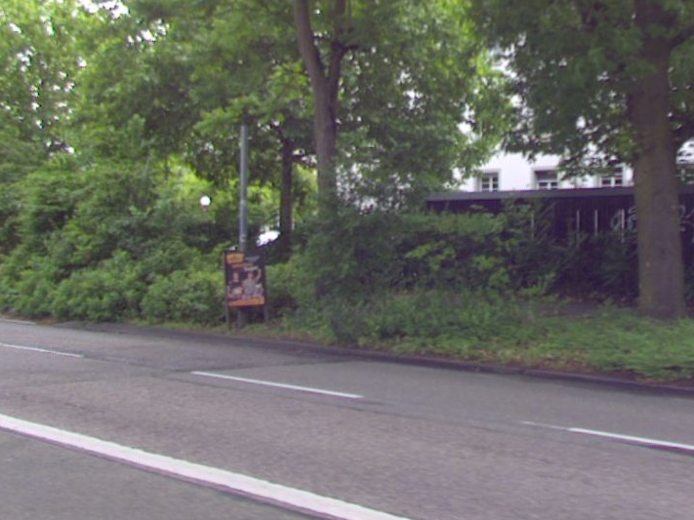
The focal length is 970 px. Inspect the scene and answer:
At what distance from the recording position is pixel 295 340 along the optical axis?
48.9 feet

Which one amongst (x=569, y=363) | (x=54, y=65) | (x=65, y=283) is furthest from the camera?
(x=54, y=65)

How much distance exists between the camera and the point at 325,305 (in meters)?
15.9

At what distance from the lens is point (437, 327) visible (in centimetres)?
1303

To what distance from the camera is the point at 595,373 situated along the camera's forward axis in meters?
11.1

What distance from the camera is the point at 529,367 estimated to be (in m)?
11.7

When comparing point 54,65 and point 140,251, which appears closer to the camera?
point 140,251

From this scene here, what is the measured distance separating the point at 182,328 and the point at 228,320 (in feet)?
3.69

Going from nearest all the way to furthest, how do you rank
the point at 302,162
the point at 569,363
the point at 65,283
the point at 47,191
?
1. the point at 569,363
2. the point at 65,283
3. the point at 47,191
4. the point at 302,162

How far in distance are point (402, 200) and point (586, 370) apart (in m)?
5.07

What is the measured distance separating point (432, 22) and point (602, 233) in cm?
765

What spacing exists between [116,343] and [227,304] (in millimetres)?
1901

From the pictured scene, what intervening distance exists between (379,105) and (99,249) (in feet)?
35.3

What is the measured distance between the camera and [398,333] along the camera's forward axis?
1358cm

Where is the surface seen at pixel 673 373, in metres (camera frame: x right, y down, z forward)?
(3.52, 1.19, 10.35)

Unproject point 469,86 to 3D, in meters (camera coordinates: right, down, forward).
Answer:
(3.40, -4.69, 26.70)

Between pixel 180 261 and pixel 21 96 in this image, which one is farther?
pixel 21 96

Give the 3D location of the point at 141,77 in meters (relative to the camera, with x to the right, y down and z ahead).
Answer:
(-5.52, -4.81, 26.44)

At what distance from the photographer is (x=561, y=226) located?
23.2 meters

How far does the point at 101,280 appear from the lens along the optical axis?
18561mm

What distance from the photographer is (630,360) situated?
10.9m

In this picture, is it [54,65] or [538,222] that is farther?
[54,65]

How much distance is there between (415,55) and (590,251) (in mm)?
7315
